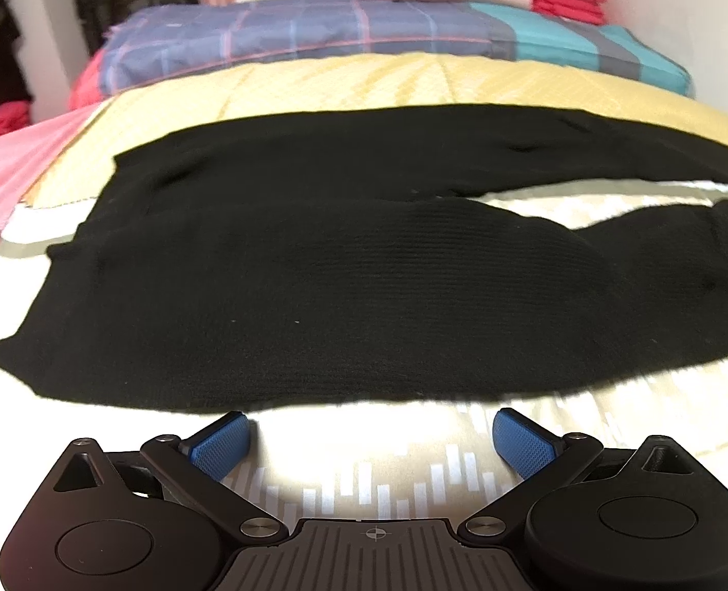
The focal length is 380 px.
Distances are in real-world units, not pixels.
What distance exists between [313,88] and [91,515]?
41.4 centimetres

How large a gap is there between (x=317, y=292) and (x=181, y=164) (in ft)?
0.636

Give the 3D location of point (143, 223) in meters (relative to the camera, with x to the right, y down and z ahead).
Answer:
(-0.137, -0.047, 0.208)

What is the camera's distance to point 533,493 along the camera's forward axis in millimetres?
68

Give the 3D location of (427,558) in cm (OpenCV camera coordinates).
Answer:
(1.0, 4.3, 5.1)

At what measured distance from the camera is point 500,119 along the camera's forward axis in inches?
12.27

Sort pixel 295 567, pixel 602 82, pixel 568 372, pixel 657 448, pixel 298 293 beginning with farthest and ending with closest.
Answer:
1. pixel 602 82
2. pixel 298 293
3. pixel 568 372
4. pixel 657 448
5. pixel 295 567

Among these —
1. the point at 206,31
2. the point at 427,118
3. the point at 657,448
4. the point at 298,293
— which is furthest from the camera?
the point at 206,31

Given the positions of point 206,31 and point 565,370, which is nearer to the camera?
point 565,370

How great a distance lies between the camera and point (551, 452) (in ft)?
0.305

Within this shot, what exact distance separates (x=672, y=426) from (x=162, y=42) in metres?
1.154

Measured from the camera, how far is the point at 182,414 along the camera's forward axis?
14.6cm

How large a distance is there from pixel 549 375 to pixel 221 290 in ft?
0.505

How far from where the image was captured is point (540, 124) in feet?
1.003

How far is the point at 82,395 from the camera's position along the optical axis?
14.8cm

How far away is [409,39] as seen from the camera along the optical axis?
740 millimetres

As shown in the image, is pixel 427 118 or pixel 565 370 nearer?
pixel 565 370

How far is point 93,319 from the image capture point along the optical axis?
0.571 ft

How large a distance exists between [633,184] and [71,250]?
43.0 cm

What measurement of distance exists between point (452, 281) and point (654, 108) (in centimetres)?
48.3

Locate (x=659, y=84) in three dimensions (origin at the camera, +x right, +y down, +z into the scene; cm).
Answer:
(86.0, -64.9, 74.8)

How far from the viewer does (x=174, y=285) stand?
0.183 metres

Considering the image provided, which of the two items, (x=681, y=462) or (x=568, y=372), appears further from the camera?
(x=568, y=372)
